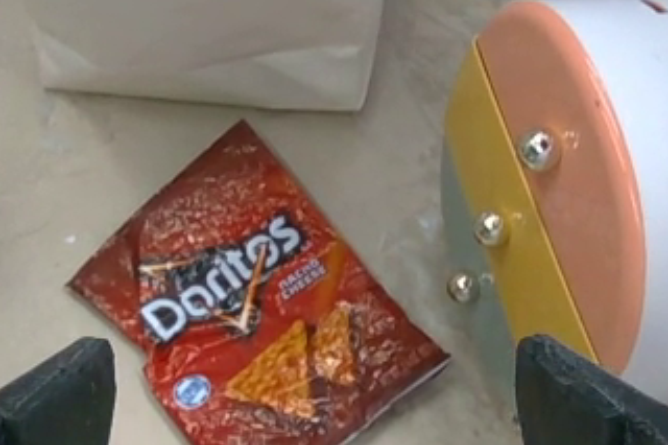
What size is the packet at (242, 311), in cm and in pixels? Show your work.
True span: about 22.2 cm
Edges: (149, 204), (351, 438)
Span in pixels = sqrt((351 - 149)^2 + (438 - 204)^2) = 309 px
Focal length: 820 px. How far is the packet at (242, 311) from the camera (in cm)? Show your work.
Depth = focal length * true span / span in pixels = 820 * 22.2 / 309 = 58.9 cm
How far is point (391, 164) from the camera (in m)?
0.653
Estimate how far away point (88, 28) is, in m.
0.585
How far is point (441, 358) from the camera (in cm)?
54.4
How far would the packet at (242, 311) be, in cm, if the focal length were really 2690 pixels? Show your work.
Depth = focal length * true span / span in pixels = 2690 * 22.2 / 309 = 193.3 cm
